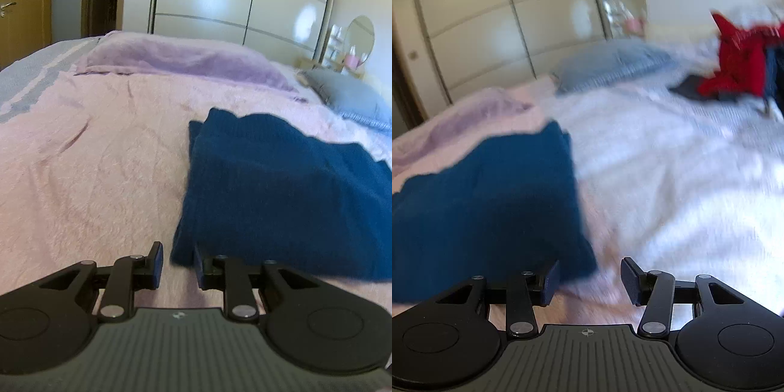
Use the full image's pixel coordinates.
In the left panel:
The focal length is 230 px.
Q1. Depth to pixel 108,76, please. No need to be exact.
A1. About 50 centimetres

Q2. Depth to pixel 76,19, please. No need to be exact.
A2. About 176 centimetres

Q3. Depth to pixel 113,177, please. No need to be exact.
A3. About 25 centimetres

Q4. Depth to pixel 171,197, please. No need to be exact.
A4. About 24 centimetres

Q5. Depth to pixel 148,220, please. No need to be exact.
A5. About 22 centimetres

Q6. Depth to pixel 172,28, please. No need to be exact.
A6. About 162 centimetres

